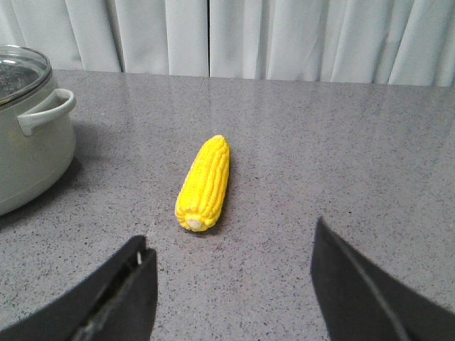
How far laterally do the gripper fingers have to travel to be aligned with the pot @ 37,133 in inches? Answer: 8.3 in to the left
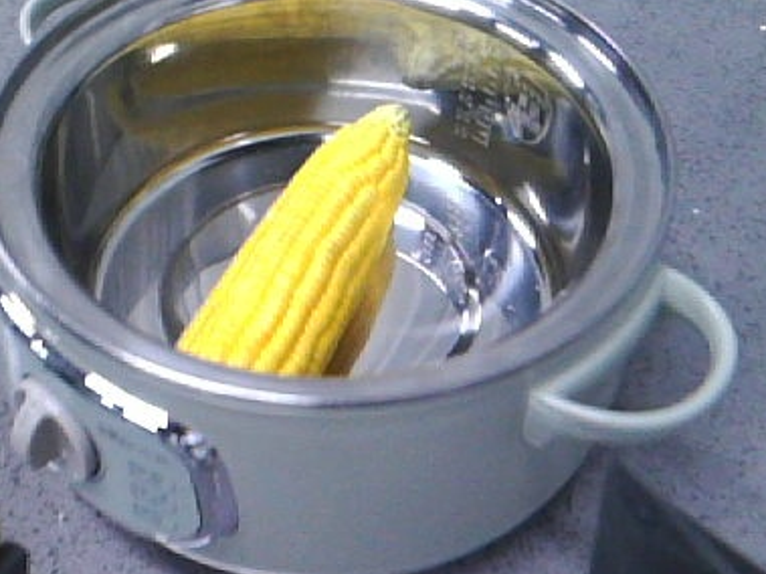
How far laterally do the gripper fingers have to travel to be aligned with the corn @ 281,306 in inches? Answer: 0.2 in to the left
